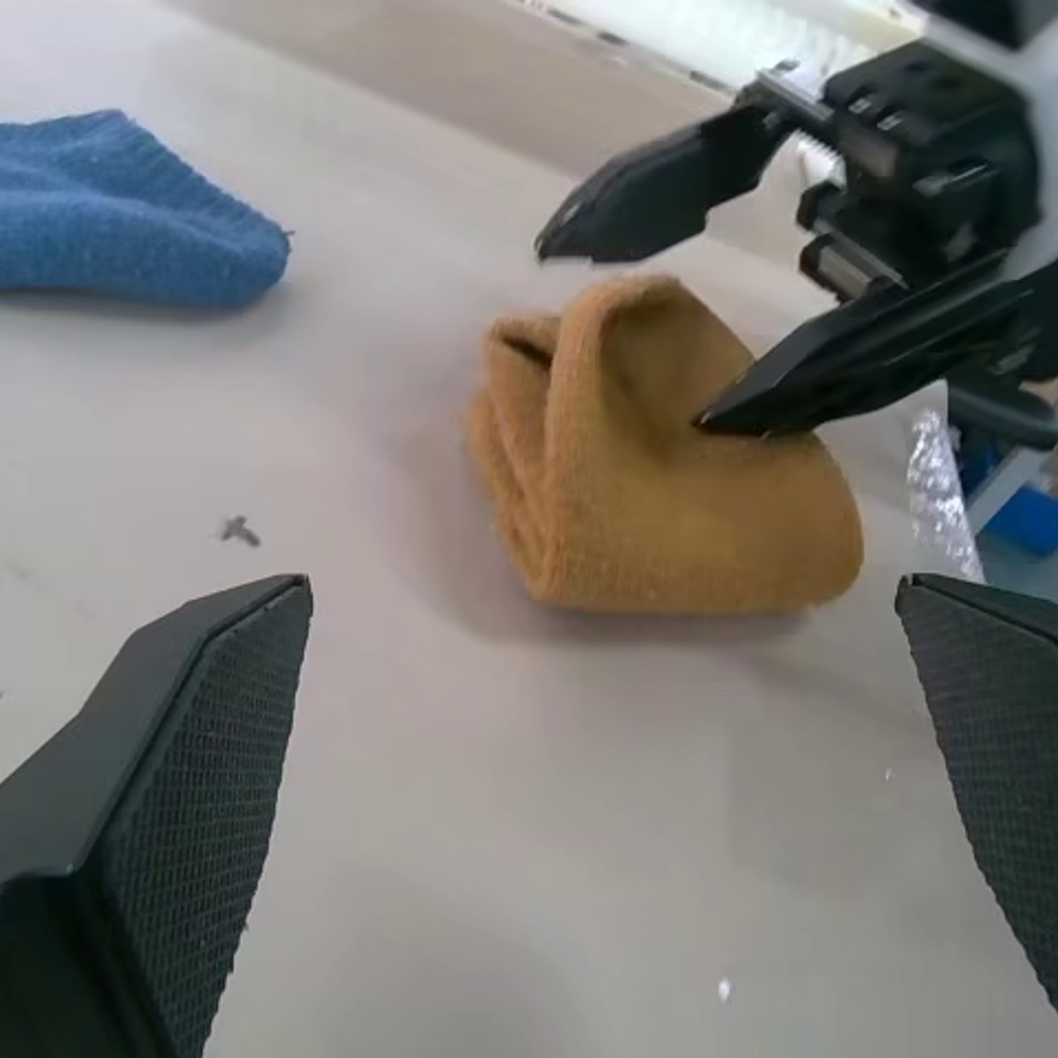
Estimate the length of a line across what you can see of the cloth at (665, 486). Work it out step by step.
Actual span ≈ 7.5 cm
Opposite edges: (594, 286), (711, 612)
Span in pixels = √((711 − 594)² + (612 − 286)²) = 346 px
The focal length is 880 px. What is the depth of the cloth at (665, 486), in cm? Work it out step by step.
Depth = focal length × actual span / span in pixels = 880 × 7.5 / 346 = 19.1 cm
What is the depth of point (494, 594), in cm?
17.8
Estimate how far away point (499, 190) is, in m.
0.332
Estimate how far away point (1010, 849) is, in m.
0.080
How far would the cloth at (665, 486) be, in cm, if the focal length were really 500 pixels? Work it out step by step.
Depth = focal length × actual span / span in pixels = 500 × 7.5 / 346 = 10.8 cm
